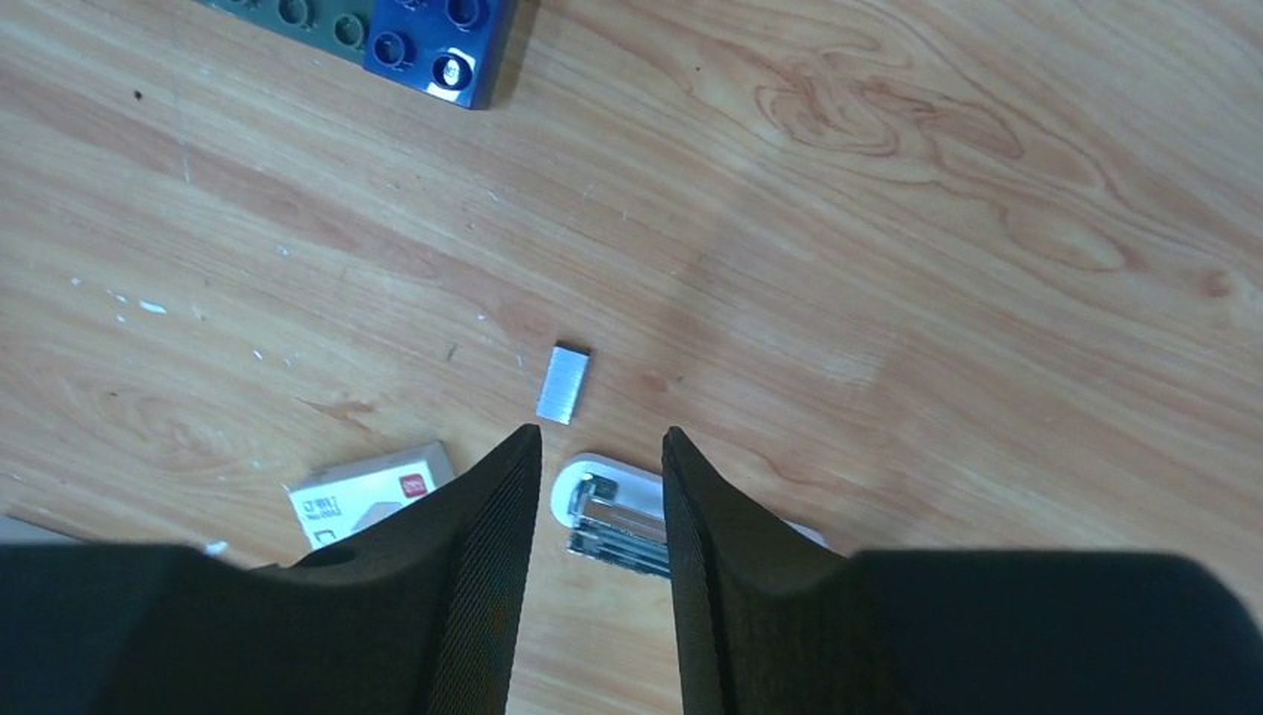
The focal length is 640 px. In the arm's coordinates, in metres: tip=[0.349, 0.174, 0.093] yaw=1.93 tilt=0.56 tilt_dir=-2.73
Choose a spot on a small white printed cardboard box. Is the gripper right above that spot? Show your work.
Small white printed cardboard box: pixel (356, 492)
Going straight down, the gripper lands at: (617, 345)
Gap right in the image ≈ -0.091 m
Gap up in the image ≈ -0.050 m
Image right, in the arm's axes = (cos(yaw), sin(yaw)) = (cos(1.93), sin(1.93)) = (-0.352, 0.936)
Image up, in the arm's axes = (-sin(yaw), cos(yaw)) = (-0.936, -0.352)
Move = gap right · image right + gap up · image up = -0.091 · (-0.352, 0.936) + (-0.050) · (-0.936, -0.352) = (0.079, -0.068) m
Target = tip + move = (0.349, 0.174) + (0.079, -0.068) = (0.428, 0.106) m
Distance to move = √(0.079² + (-0.068)²) = 0.104 m
Lined up (within 0.02 m)? 0.104 ≥ 0.02, so no
